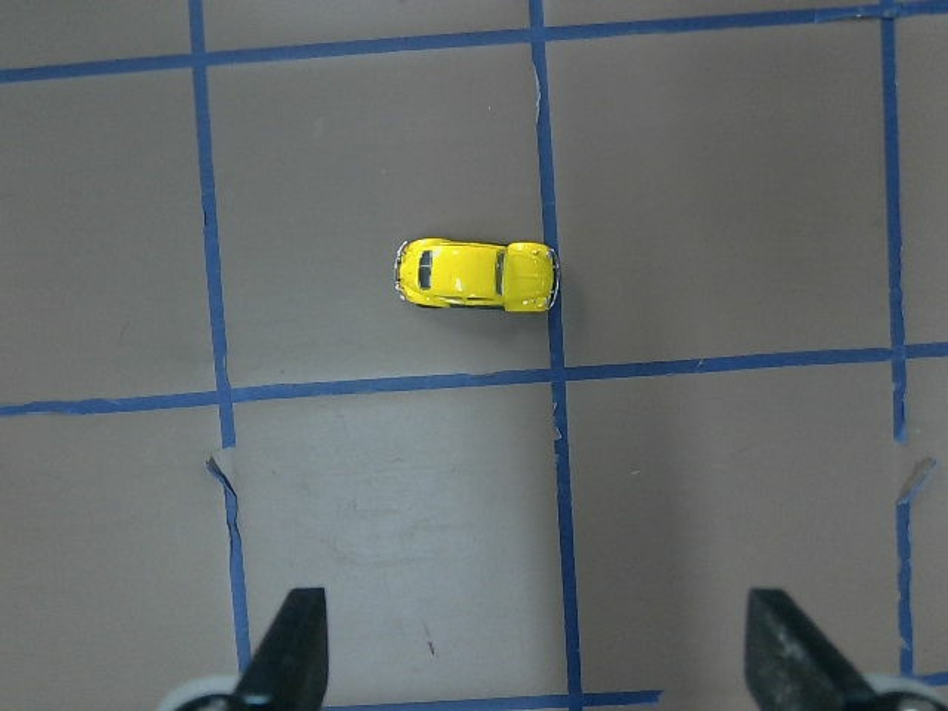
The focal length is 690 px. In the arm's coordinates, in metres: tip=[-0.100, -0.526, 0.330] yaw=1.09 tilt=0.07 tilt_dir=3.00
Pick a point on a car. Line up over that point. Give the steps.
Car: pixel (442, 273)
Where the gripper would land: (507, 421)
Offset right in the image ≈ -0.042 m
Offset up in the image ≈ 0.103 m
Image right, in the arm's axes = (cos(yaw), sin(yaw)) = (cos(1.09), sin(1.09)) = (0.462, 0.887)
Image up, in the arm's axes = (-sin(yaw), cos(yaw)) = (-0.887, 0.462)
Move = offset right × image right + offset up × image up = -0.042 × (0.462, 0.887) + 0.103 × (-0.887, 0.462) = (-0.111, 0.010) m
New position = tip + move = (-0.100, -0.526) + (-0.111, 0.010) = (-0.211, -0.516) m
Distance to move = √((-0.111)² + 0.010²) = 0.111 m
Lined up before moving (within 0.02 m)? 0.111 ≥ 0.02, so no
